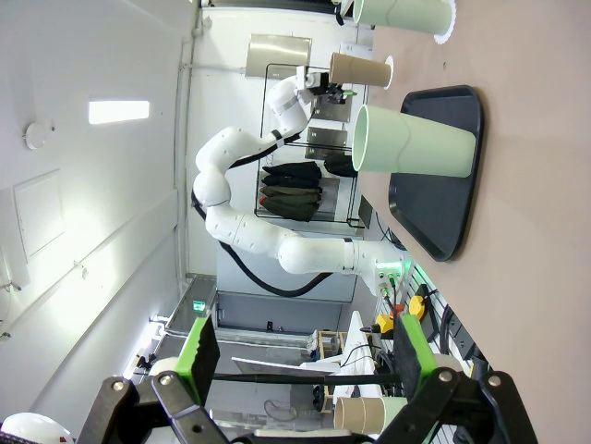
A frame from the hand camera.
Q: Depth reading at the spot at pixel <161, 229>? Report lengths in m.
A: 4.00
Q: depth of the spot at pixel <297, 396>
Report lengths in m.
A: 3.26
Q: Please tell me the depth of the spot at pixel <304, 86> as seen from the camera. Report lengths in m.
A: 0.98
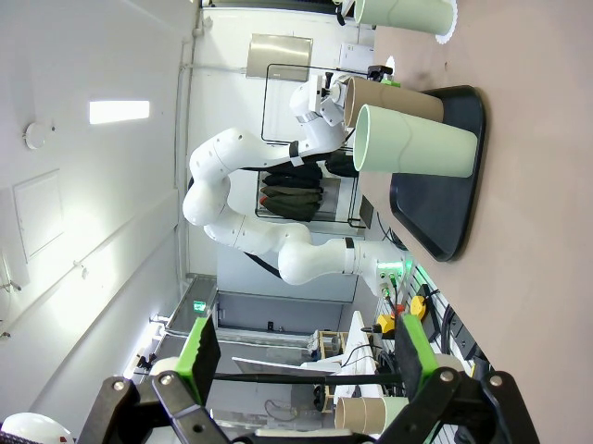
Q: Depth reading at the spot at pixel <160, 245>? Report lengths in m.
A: 4.20
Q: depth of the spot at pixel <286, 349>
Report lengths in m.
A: 3.58
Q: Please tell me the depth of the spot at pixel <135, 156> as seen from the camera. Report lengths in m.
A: 3.14
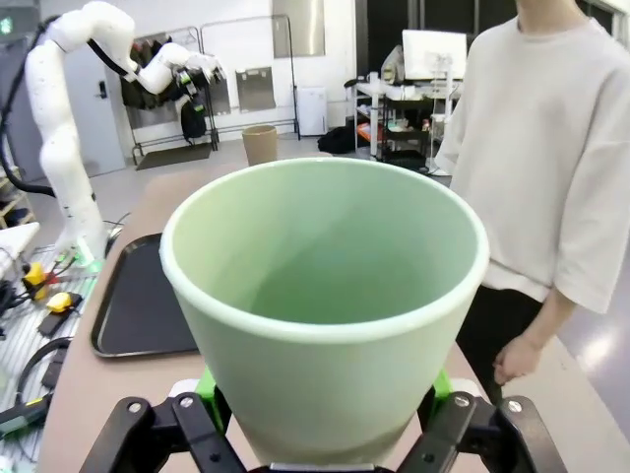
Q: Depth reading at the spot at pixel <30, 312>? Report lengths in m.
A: 0.74
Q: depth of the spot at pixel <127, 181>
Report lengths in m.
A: 3.34
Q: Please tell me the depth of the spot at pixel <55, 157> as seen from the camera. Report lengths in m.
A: 0.70
